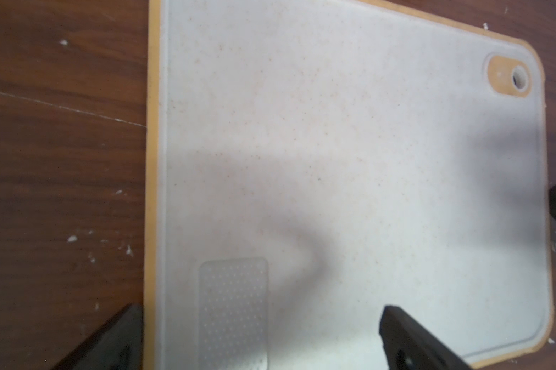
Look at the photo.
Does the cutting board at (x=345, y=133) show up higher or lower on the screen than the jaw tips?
Higher
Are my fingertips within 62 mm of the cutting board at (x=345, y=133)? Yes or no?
No
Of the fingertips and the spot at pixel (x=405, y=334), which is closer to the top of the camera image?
The fingertips
